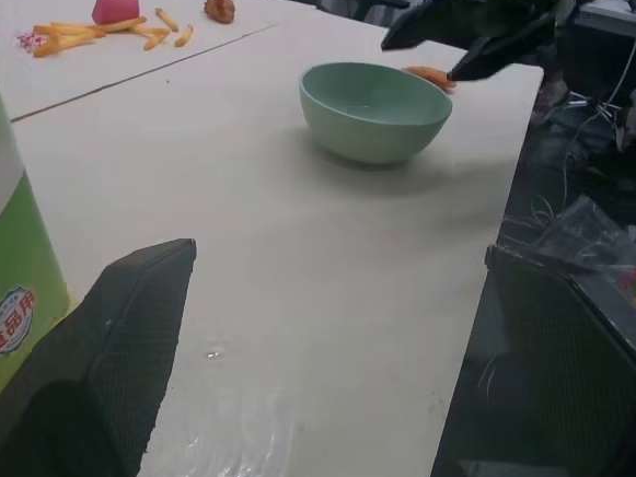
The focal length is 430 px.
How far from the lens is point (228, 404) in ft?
0.624

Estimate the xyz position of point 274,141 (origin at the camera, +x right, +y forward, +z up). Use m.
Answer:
(-0.038, 0.365, 0.083)

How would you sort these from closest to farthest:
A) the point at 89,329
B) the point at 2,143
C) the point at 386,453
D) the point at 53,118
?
the point at 89,329, the point at 2,143, the point at 386,453, the point at 53,118

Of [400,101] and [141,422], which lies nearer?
[141,422]

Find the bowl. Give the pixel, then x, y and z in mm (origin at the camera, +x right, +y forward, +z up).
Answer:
[374,109], at (54, 412, 124)

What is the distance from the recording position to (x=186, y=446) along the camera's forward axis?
0.572 ft

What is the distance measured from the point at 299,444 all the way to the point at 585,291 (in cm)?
14.6

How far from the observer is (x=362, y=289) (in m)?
0.252

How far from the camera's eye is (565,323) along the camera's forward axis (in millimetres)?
73

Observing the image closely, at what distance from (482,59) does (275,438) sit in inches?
11.18

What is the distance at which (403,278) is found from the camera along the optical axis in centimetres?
26.5

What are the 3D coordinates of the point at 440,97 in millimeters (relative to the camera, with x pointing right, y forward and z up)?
(109, 383, 126)

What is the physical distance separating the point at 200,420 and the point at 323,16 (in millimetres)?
679

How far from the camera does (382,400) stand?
0.663ft

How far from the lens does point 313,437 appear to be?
0.611ft

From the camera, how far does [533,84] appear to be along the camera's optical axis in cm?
56.7

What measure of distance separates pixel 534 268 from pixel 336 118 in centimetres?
25.7

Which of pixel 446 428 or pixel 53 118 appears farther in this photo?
pixel 53 118
